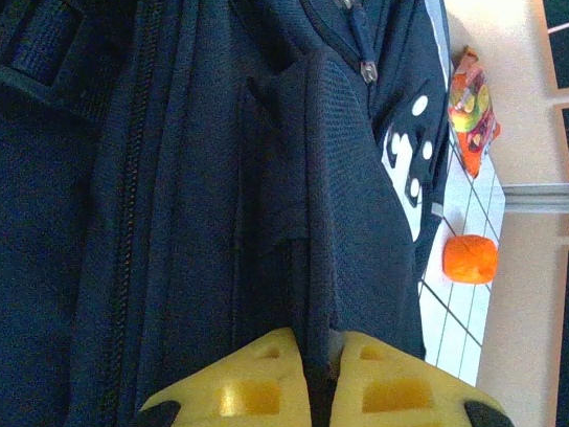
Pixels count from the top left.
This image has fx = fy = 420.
[INFO] farther target (pixel column 19, row 112, pixel column 356, row 417): pixel column 19, row 112
[INFO] farther target (pixel column 422, row 99, pixel column 277, row 344): pixel column 422, row 99
[INFO] farther target (pixel column 355, row 405, pixel column 458, row 265): pixel column 458, row 265
[INFO] measured depth of pixel column 309, row 263: 4 inches
